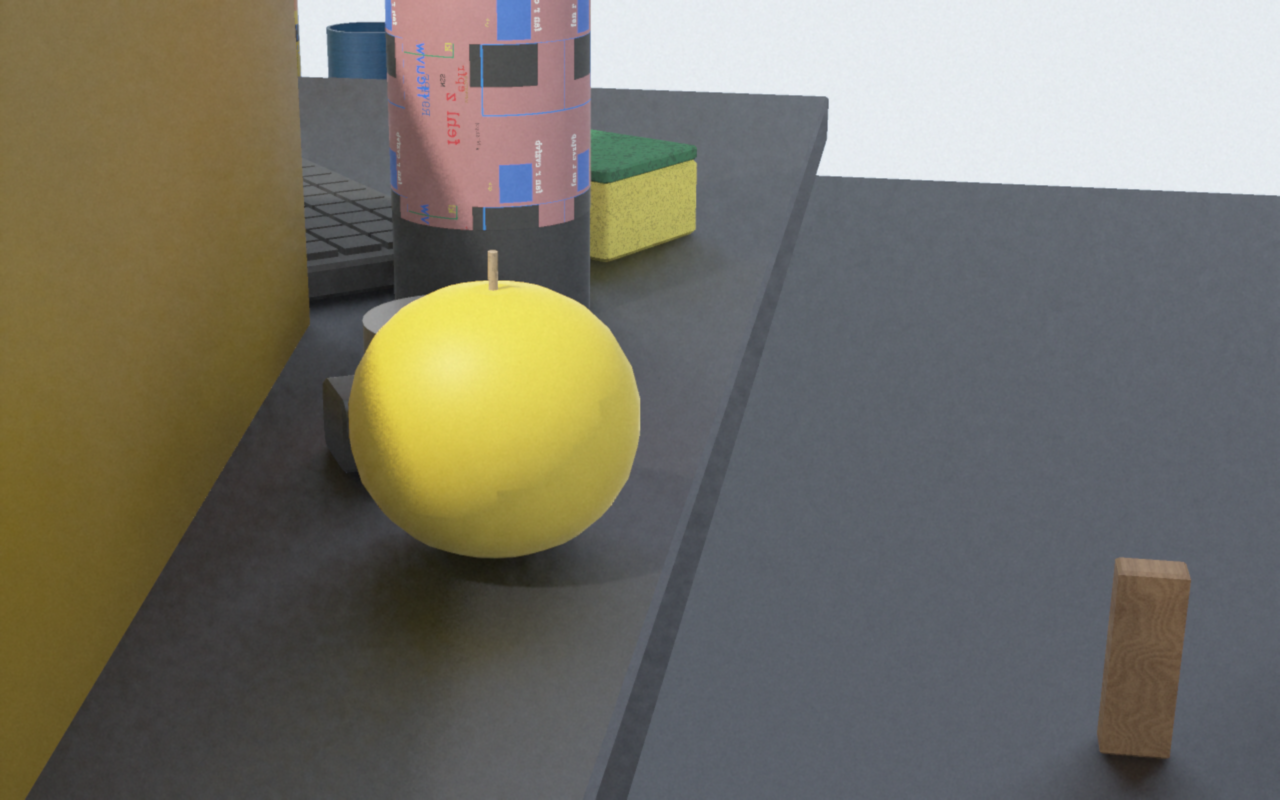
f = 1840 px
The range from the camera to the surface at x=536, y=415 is 18.0 in.
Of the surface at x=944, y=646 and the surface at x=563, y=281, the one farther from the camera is the surface at x=944, y=646.
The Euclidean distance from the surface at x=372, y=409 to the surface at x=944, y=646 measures 77.1 in.
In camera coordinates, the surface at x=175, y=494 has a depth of 19.6 in.
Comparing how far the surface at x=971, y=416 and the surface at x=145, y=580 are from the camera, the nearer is the surface at x=145, y=580.
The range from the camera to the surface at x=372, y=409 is 18.4 in.
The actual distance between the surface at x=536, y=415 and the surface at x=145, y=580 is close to 4.3 in.
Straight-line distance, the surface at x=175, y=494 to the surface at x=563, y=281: 9.0 in.
